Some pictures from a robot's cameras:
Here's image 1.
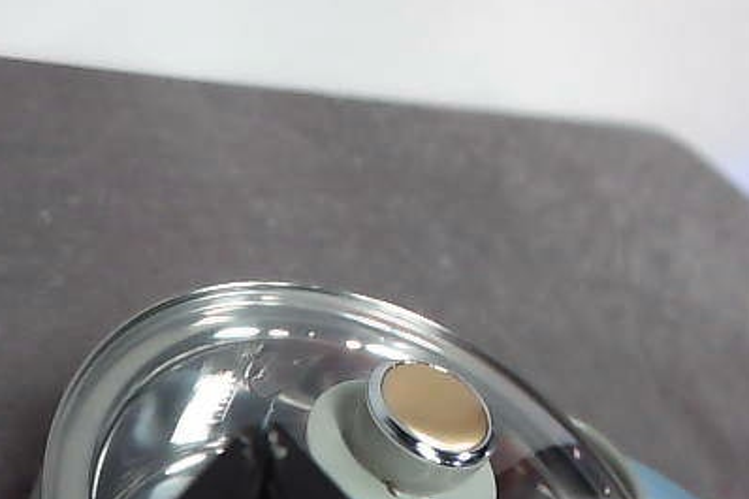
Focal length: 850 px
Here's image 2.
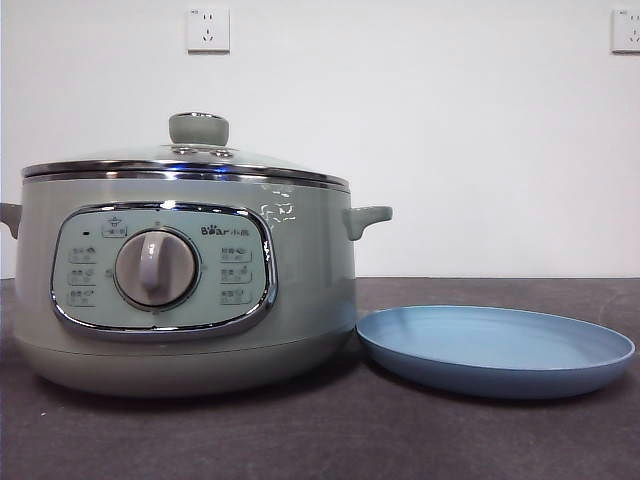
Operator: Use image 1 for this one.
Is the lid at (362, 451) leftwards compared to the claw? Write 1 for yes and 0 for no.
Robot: 0
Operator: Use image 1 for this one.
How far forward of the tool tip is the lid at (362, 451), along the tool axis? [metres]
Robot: 0.126
